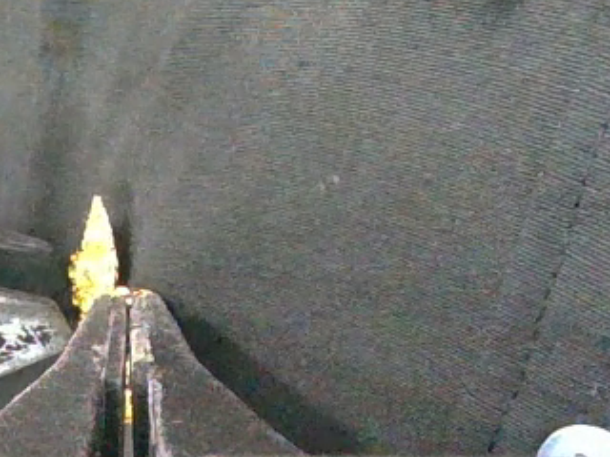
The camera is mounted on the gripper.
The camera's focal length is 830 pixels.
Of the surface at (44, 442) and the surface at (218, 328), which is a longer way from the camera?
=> The surface at (218, 328)
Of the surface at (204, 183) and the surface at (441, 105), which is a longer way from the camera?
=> The surface at (204, 183)
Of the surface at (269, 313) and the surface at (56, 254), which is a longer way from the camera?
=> The surface at (56, 254)
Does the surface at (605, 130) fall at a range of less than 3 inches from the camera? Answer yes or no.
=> No
